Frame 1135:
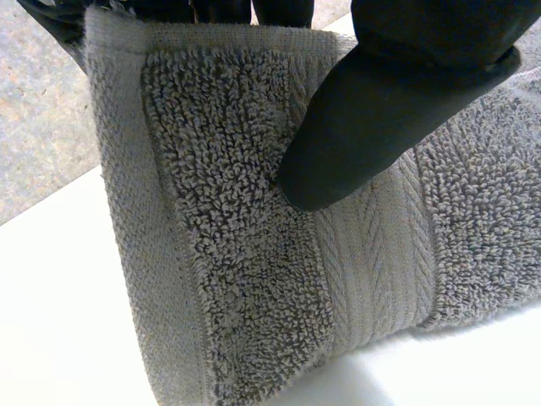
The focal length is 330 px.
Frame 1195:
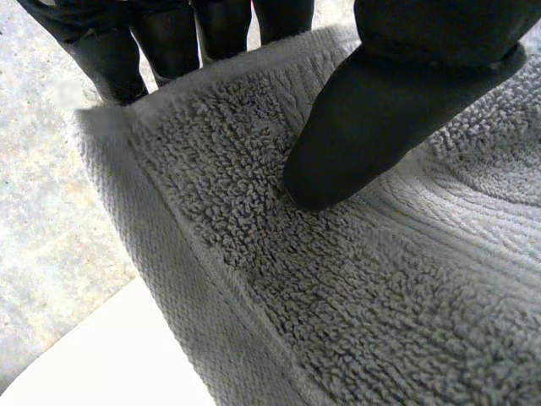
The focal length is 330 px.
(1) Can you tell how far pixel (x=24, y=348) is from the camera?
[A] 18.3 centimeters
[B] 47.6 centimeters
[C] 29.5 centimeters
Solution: B
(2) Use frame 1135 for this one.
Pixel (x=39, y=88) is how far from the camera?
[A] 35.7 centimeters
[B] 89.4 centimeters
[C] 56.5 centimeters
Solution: C
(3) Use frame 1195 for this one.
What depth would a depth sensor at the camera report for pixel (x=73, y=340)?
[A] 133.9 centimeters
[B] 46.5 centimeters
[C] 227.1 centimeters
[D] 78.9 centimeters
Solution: B
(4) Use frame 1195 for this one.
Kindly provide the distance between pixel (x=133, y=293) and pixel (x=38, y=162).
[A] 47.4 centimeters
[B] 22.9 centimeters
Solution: B
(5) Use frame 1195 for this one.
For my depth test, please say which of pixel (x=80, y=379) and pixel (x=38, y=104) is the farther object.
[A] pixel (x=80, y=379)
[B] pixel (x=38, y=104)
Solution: B
